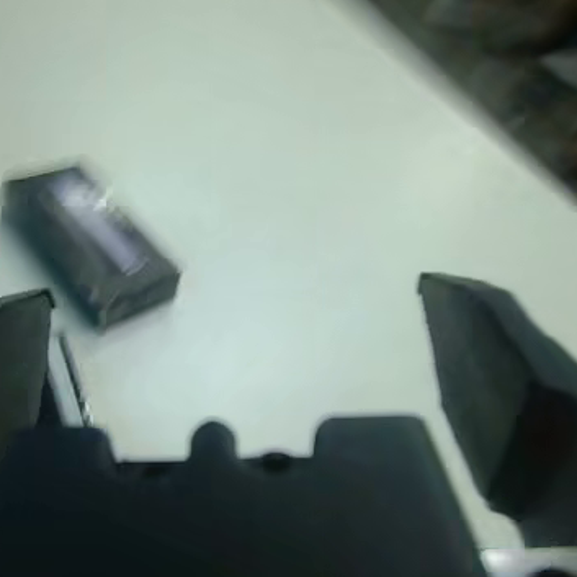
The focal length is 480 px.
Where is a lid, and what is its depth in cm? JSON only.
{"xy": [90, 244], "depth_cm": 28.1}
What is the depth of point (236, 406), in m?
0.264
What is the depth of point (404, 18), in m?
3.453
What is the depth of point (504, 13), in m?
3.470
